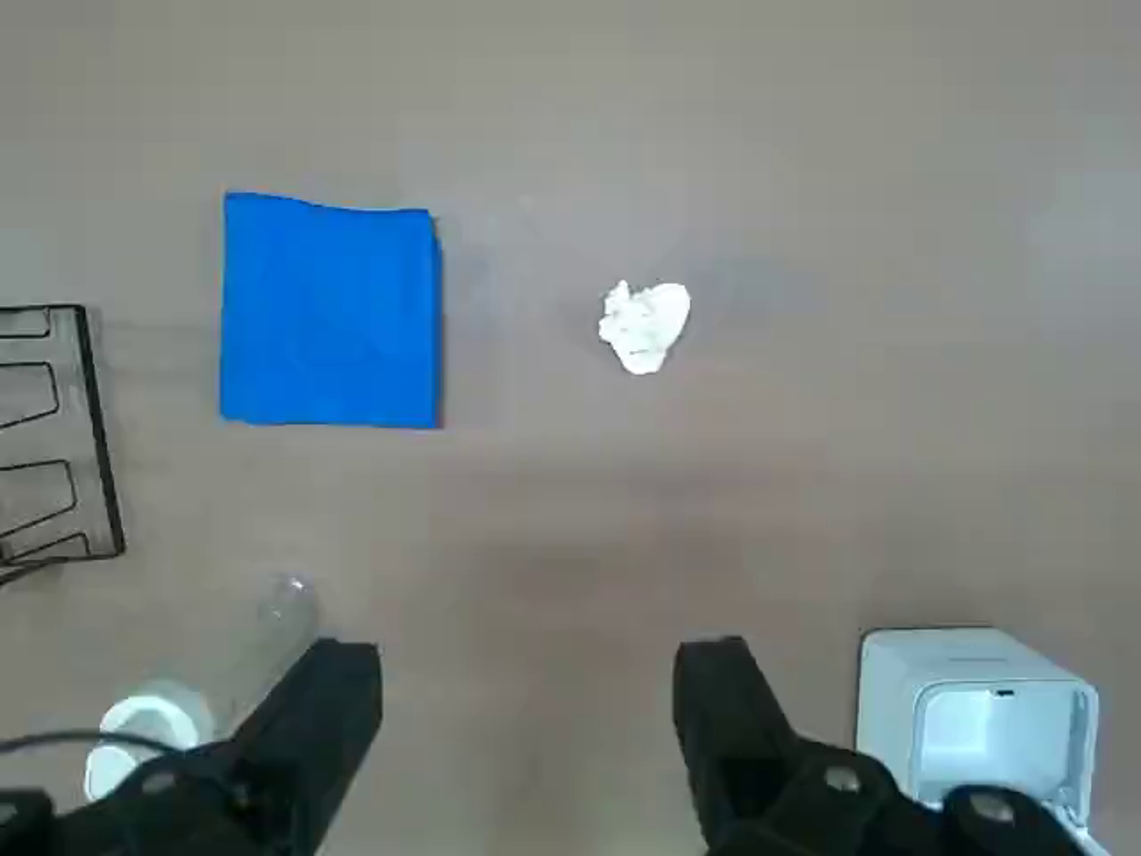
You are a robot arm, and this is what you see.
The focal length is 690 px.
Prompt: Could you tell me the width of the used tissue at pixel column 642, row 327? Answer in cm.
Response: about 7.3 cm

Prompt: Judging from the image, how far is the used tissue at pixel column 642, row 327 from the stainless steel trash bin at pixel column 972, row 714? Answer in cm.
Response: about 49.1 cm

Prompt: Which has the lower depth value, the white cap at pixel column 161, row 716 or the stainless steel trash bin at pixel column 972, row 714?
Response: the white cap

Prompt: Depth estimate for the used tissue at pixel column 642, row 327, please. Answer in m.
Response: about 0.611 m

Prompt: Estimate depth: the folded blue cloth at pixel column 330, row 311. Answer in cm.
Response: about 58.8 cm

